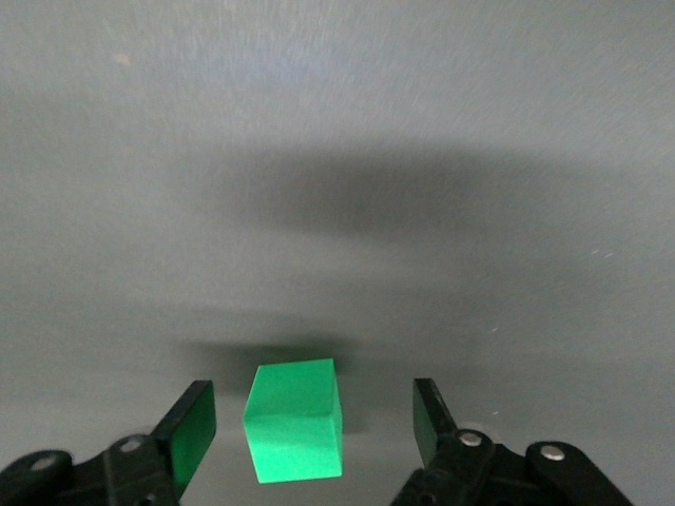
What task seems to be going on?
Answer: The gripper seems to be about to grasp, or to have just released, a green block on a plain grey surface.
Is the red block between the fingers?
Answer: The block between the fingers is green, not red.
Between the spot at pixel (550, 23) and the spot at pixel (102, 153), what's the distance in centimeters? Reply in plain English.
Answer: Close to 16.3 cm.
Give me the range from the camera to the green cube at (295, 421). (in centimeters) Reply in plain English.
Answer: It's about 15.0 cm away.
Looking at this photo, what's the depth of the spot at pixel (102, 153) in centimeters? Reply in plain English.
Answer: Maybe 15.0 cm.
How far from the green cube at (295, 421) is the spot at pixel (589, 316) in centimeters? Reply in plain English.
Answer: The distance is about 12.7 cm.
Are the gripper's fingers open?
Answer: Yes, the two fingers are spread apart.
